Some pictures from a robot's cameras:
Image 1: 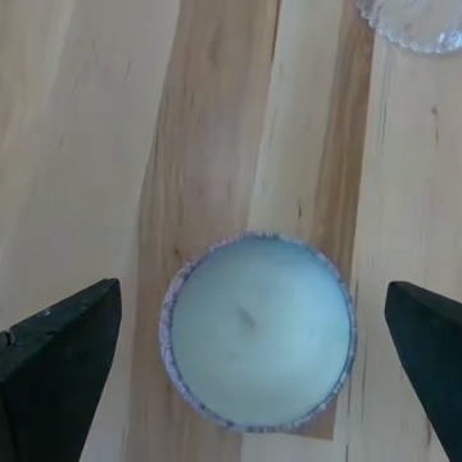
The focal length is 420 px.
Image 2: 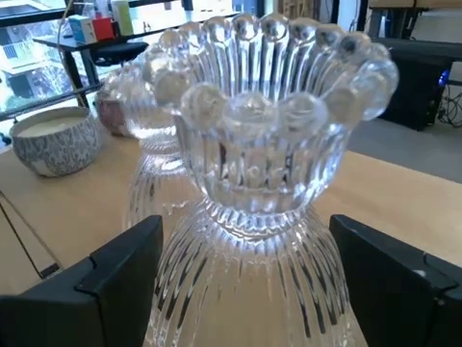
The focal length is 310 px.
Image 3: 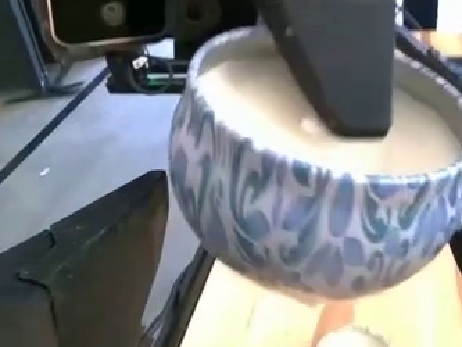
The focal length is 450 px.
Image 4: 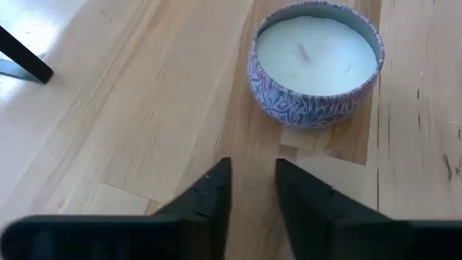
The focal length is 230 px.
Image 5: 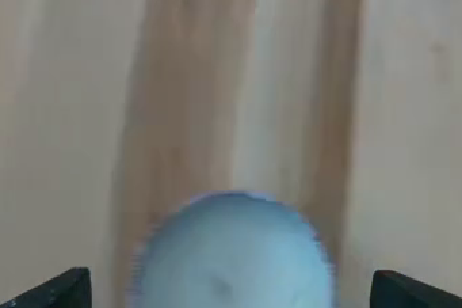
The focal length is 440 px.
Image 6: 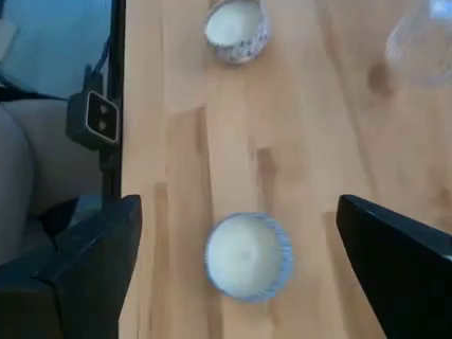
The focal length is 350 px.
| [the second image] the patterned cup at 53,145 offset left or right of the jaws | Left: 0.131 m. |
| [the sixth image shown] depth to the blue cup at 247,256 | 0.243 m. |
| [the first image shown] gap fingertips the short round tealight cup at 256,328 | 0.026 m. |
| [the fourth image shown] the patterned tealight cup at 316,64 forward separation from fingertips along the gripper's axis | 0.024 m. |
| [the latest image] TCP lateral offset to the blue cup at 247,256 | Right: 0.013 m. |
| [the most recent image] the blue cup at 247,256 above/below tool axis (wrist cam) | Down: 0.101 m. |
